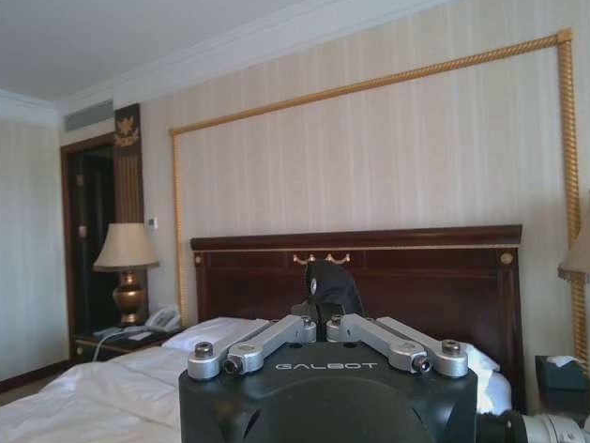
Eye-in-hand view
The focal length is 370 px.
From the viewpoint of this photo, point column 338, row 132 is 2077 millimetres away.
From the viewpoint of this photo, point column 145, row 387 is 1396 millimetres away.
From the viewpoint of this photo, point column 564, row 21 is 1552 millimetres away.
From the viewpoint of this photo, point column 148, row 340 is 2239 millimetres away.
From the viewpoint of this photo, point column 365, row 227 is 2001 millimetres away.
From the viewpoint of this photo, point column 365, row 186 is 2000 millimetres away.
